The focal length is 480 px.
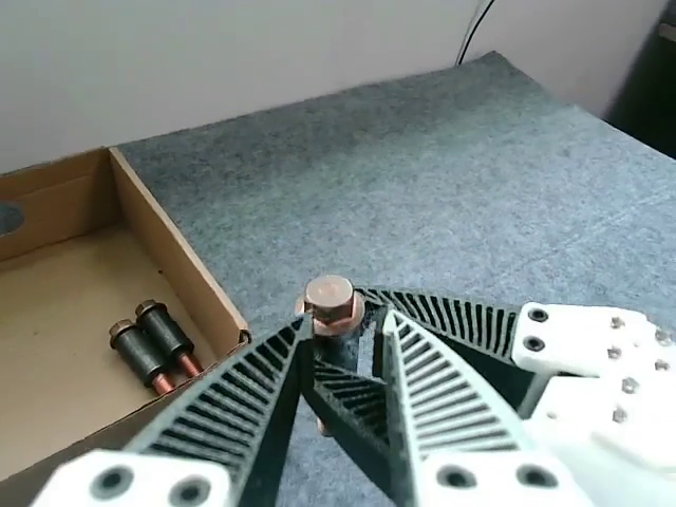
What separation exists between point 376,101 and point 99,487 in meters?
0.515

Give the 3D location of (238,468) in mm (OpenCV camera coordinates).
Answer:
(-15, 36, 78)

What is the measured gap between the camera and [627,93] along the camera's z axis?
3.438 feet

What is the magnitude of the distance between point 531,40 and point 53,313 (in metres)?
0.729

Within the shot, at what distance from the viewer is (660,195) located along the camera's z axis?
50.2cm

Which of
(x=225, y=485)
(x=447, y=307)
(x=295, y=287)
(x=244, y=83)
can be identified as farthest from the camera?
(x=244, y=83)

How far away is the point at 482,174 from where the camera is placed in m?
0.475

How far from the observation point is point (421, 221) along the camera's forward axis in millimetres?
411

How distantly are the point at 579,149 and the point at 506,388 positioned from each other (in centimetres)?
49.7

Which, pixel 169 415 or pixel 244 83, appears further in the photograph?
pixel 244 83

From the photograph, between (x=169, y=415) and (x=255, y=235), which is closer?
(x=169, y=415)

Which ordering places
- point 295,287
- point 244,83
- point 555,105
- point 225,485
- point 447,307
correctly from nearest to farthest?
point 225,485
point 447,307
point 295,287
point 244,83
point 555,105

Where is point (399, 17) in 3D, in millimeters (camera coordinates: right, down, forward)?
(81, -269, 558)

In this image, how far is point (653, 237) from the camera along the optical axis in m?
0.451

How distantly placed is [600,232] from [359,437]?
0.415 metres

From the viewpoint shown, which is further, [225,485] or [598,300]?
[598,300]

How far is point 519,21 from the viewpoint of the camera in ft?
2.230

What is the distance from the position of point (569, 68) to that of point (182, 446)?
94.1cm

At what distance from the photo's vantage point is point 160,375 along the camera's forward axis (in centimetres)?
27.4

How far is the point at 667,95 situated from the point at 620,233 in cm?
91.5

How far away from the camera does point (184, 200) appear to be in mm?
375

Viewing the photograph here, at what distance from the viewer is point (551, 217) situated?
0.447 metres

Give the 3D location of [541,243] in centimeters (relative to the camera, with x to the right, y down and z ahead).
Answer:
(18.4, -0.4, 41.8)
